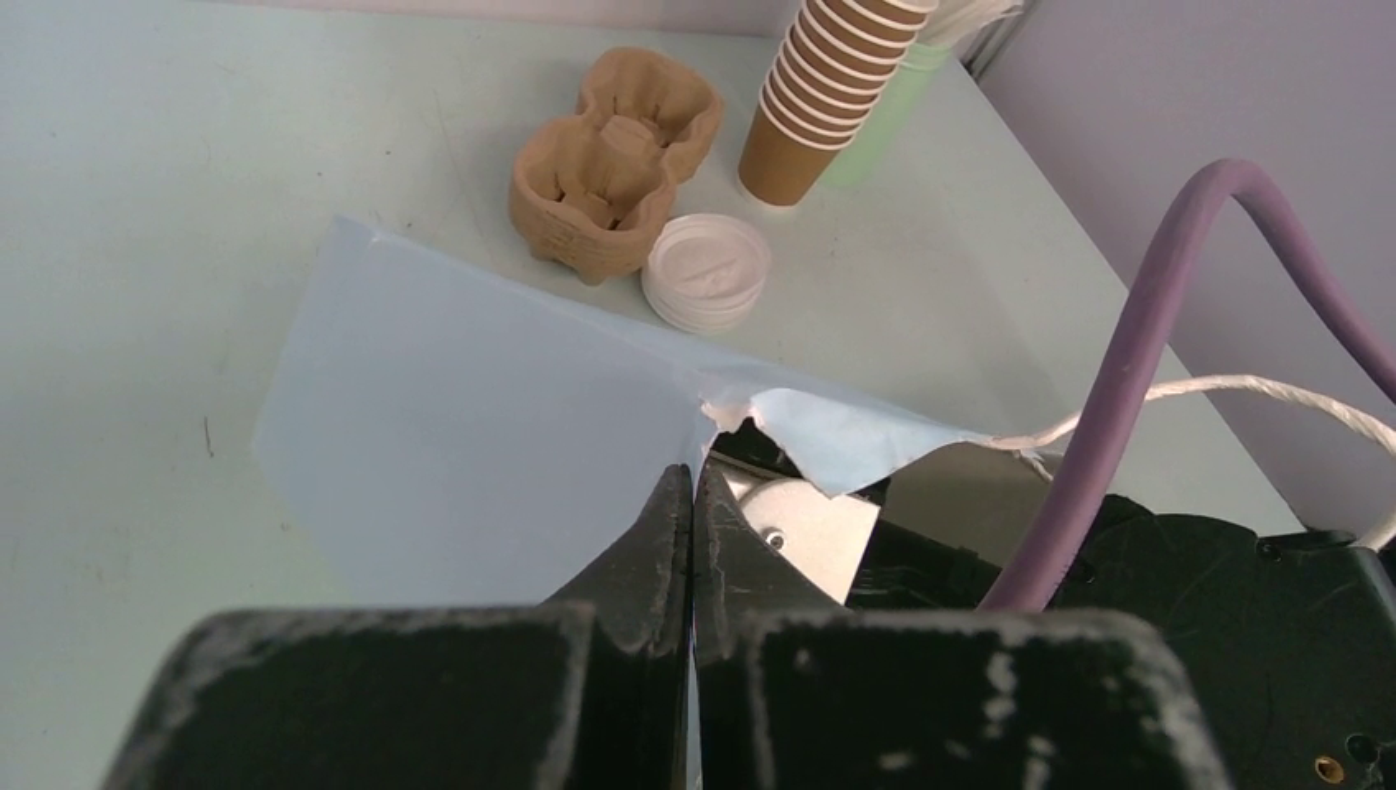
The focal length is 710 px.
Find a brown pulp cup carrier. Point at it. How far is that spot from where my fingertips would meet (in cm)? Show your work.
Where the fingertips would meet: pixel (694, 482), depth ≈ 14.9 cm
Brown pulp cup carrier: pixel (603, 165), depth ≈ 52.2 cm
Ahead = object depth - fingertip depth = 52.2 - 14.9 = 37.3 cm
Right of the fingertips ≈ -7.1 cm
Down from the fingertips ≈ -19.0 cm
Distance = sqrt(ahead^2 + right^2 + down^2) = sqrt(37.3^2 + (-7.1)^2 + (-19.0)^2) = 42.5 cm
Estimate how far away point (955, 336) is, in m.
0.643
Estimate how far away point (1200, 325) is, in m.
0.785
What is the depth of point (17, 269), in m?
0.408
